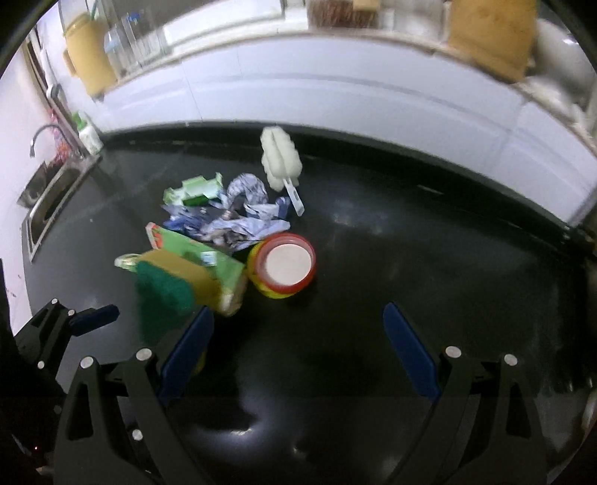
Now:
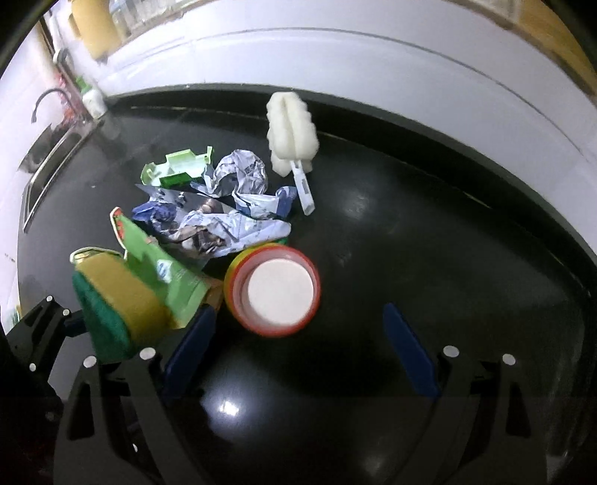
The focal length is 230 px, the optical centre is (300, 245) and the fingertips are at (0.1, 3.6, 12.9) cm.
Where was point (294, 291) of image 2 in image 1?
[298, 262]
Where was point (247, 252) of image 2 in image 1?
[261, 243]
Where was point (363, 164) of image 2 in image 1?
[338, 176]
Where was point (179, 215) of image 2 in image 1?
[204, 224]
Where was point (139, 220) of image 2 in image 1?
[175, 230]
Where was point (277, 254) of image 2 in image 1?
[284, 240]
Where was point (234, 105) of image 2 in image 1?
[230, 138]
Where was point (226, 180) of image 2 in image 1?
[237, 196]
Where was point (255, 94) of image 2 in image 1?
[247, 130]
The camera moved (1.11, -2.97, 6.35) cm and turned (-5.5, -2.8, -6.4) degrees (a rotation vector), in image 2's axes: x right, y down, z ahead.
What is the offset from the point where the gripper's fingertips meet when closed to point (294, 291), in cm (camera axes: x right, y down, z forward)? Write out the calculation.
Match in image 1: (298, 262)
Lens distortion: small
Without the rotation = (298, 262) rotated by (5.5, 2.8, 6.4) degrees = (309, 240)
Parallax in y = 240 - 291 = -51 px
Pixels from centre = 240 - 245 = -5 px
Depth = (focal length * move down - pixels from centre * move ahead) / parallax = (230 * (-2.97) - (-5) * 6.35) / (-51) = (-683.1 - (-31.75)) / (-51) = -651.35 / (-51) = 12.8 cm
Right of the camera = (x - centre x) * depth / focal length = (294 - 300) * 12.8 / 230 = -0.3 cm
Down from the camera = (y - centre y) * depth / focal length = (291 - 245) * 12.8 / 230 = 2.6 cm
From the fingertips = (right, down, depth) - fingertips = (-0.3, 2.6, 12.8) - (0.1, 3.6, 12.9) = (-0.4, -1.0, -0.1) cm
Would the fingertips close on that exact spot? maybe
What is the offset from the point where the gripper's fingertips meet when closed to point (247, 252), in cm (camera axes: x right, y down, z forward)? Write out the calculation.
Match in image 1: (261, 243)
Lens distortion: small
Without the rotation = (261, 243) rotated by (5.5, 2.8, 6.4) degrees = (274, 217)
Parallax in y = 217 - 252 = -35 px
Pixels from centre = 217 - 245 = -28 px
Depth = (focal length * move down - pixels from centre * move ahead) / parallax = (230 * (-2.97) - (-28) * 6.35) / (-35) = (-683.1 - (-177.8)) / (-35) = -505.3 / (-35) = 14.4 cm
Right of the camera = (x - centre x) * depth / focal length = (247 - 300) * 14.4 / 230 = -3.3 cm
Down from the camera = (y - centre y) * depth / focal length = (252 - 245) * 14.4 / 230 = 0.4 cm
From the fingertips = (right, down, depth) - fingertips = (-3.3, 0.4, 14.4) - (0.1, 3.6, 12.9) = (-3.4, -3.2, 1.5) cm
Would the fingertips close on that exact spot? no
